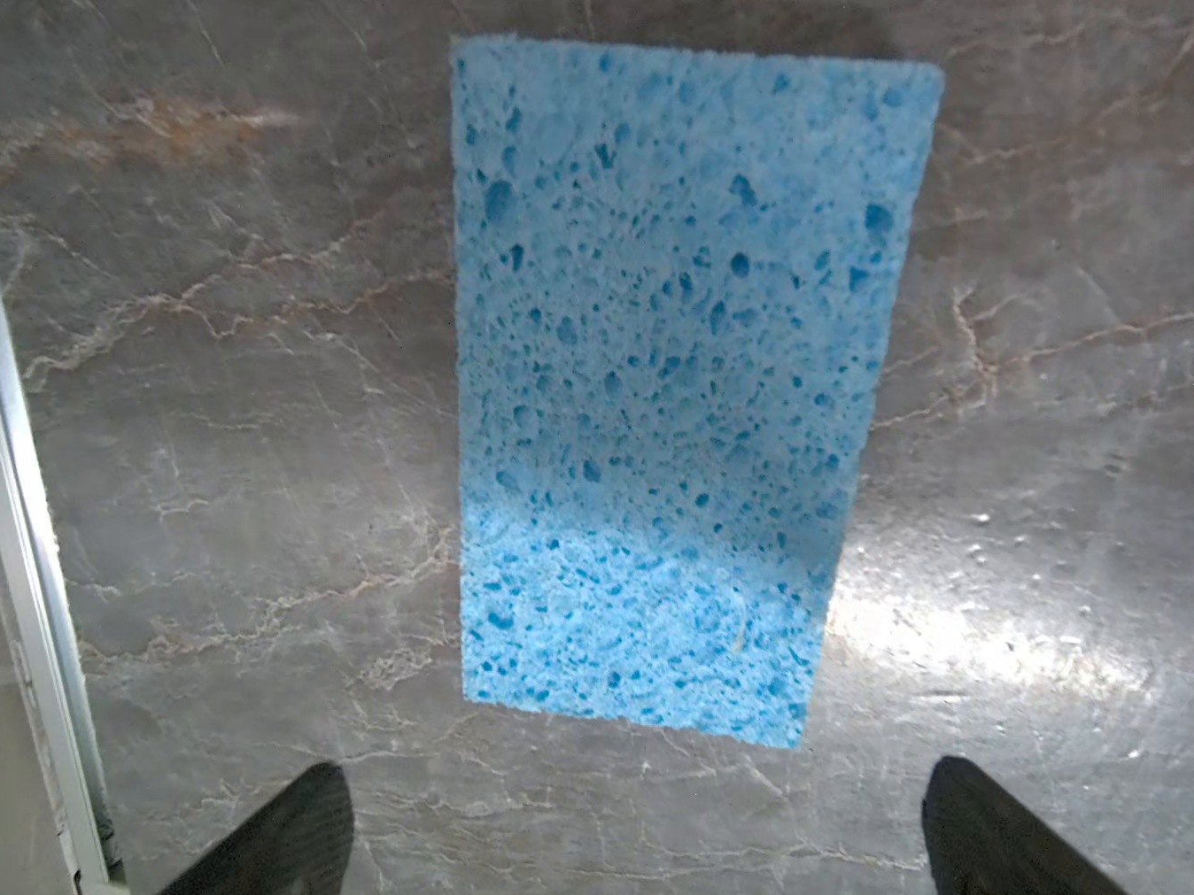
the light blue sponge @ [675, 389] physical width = 0.074 m
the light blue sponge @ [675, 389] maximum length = 0.119 m
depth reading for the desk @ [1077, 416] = 0.114 m
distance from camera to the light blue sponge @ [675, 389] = 0.107 m
